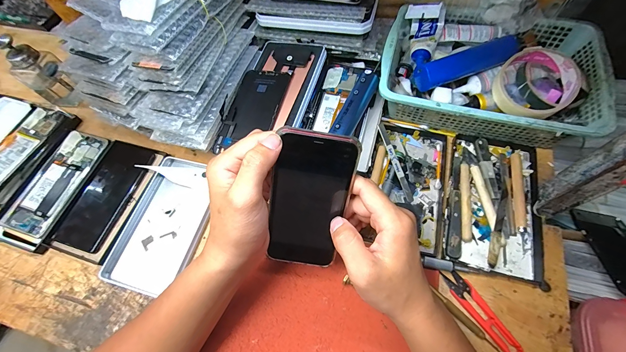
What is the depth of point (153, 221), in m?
0.377
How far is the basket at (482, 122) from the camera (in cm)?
38.9
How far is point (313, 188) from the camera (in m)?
0.266
